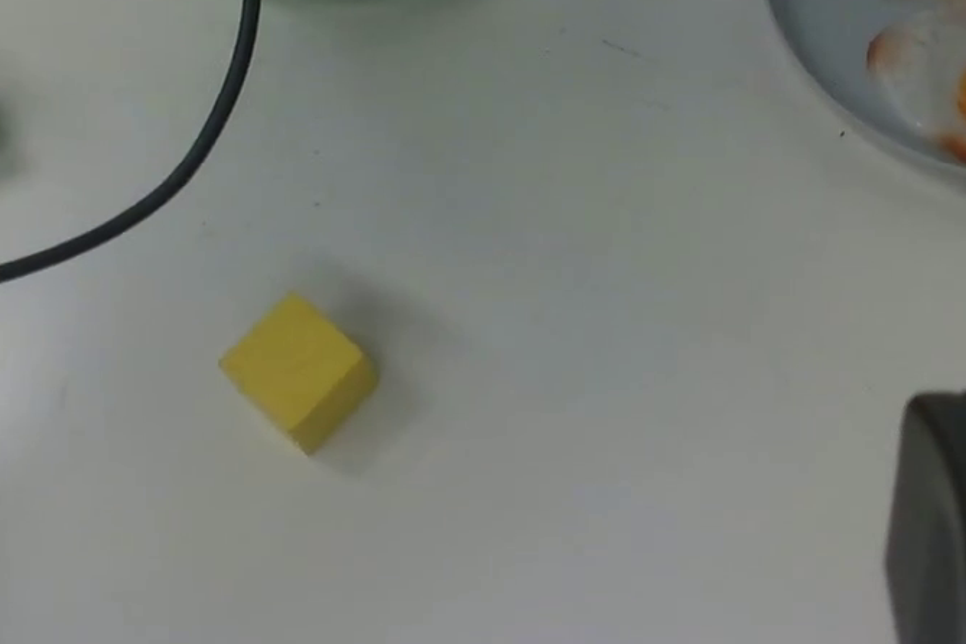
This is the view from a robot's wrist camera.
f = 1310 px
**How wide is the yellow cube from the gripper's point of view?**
4.3 cm

